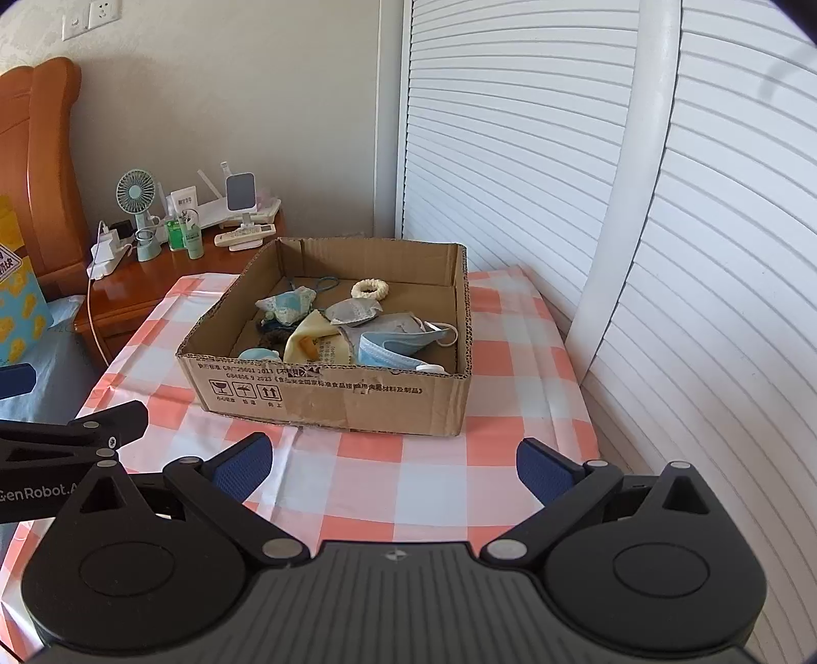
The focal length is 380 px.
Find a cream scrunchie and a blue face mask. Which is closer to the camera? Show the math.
Cream scrunchie: at (373, 286), depth ≈ 48.6 cm
Blue face mask: at (381, 349), depth ≈ 32.1 cm
Compare the depths: 32.1 < 48.6
Answer: blue face mask
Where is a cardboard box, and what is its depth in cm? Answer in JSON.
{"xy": [424, 275], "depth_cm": 50.3}
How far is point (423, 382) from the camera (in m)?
0.28
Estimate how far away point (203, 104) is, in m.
0.72
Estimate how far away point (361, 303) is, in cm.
39.6
